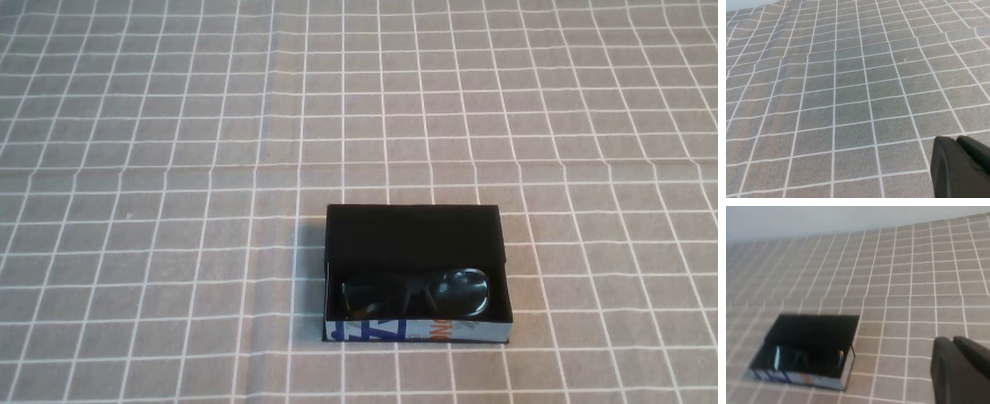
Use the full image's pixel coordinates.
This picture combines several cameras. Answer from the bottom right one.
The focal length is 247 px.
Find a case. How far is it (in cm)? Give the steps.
Position in the image: (815, 329)
Edges: (762, 342), (855, 353)
Apparent span = √((855 − 762)² + (353 − 342)²) = 94 px
Actual span ≈ 17.0 cm
Depth = focal length × actual span ÷ apparent span = 247 × 17.0 ÷ 94 = 44.7 cm
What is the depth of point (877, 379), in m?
0.40
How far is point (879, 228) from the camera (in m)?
0.75
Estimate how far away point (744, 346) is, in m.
0.51
